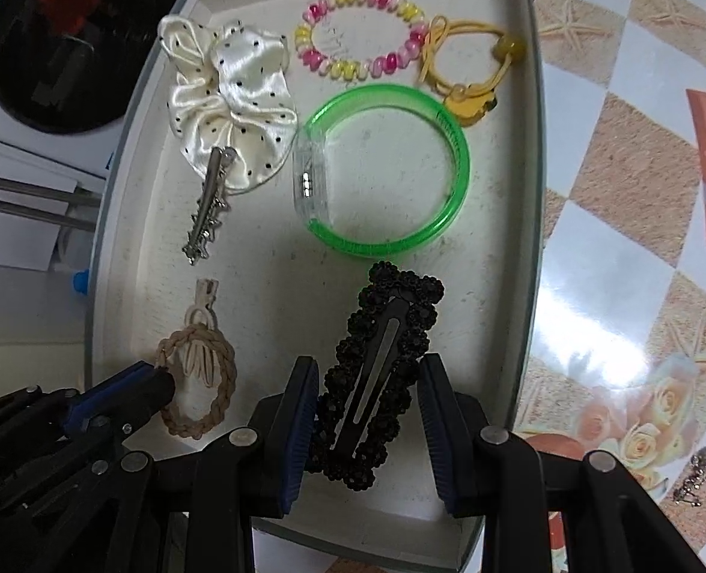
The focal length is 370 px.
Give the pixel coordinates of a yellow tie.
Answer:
(466, 63)

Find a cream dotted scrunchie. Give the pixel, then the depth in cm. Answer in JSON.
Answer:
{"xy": [232, 99], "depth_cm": 14.5}

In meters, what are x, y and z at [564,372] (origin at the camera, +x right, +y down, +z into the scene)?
(0.089, 0.037, 0.135)

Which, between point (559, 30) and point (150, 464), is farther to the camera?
point (559, 30)

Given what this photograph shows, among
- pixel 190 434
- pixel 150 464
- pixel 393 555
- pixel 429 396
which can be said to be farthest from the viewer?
pixel 190 434

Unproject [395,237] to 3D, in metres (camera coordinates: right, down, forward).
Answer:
(0.018, -0.020, 0.153)

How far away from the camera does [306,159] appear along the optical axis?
156 millimetres

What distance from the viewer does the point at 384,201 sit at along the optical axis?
6.13 inches

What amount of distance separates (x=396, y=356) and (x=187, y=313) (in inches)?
4.75

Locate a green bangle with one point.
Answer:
(388, 171)

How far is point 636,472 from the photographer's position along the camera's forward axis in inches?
4.65

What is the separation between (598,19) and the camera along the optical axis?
0.430ft

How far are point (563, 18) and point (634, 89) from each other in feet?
0.184

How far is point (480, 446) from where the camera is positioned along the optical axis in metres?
0.073

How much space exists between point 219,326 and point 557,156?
7.10 inches

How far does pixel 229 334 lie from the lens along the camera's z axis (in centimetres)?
17.5

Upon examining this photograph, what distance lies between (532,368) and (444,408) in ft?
0.238

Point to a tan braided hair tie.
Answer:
[223, 381]

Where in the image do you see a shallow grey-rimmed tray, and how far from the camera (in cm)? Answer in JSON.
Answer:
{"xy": [532, 225], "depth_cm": 11.4}

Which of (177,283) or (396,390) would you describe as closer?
(396,390)

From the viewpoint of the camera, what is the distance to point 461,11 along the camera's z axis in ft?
0.491

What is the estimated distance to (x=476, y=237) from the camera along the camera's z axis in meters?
0.145

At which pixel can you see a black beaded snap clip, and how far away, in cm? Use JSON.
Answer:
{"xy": [382, 363], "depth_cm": 12.0}
